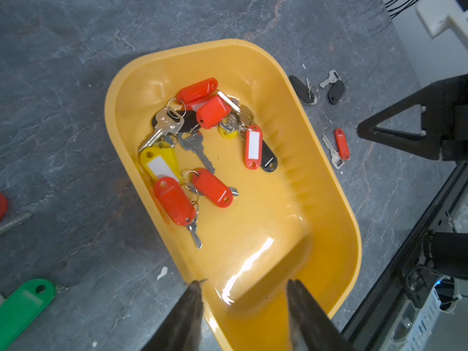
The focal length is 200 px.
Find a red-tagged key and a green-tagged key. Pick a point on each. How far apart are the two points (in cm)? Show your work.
Red-tagged key: pixel (206, 183), depth ~ 20.2 cm
Green-tagged key: pixel (19, 313), depth ~ 13.7 cm
Offset across the image ~ 14.5 cm
Depth offset = 20.2 - 13.7 = 6.5 cm
Distance = sqrt(offset across the image**2 + depth offset**2) = sqrt(14.5**2 + 6.5**2) = 15.9 cm
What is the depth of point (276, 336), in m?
0.172
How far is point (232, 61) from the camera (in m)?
0.194
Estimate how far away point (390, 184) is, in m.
0.351
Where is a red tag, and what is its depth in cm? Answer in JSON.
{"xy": [253, 145], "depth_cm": 22.9}
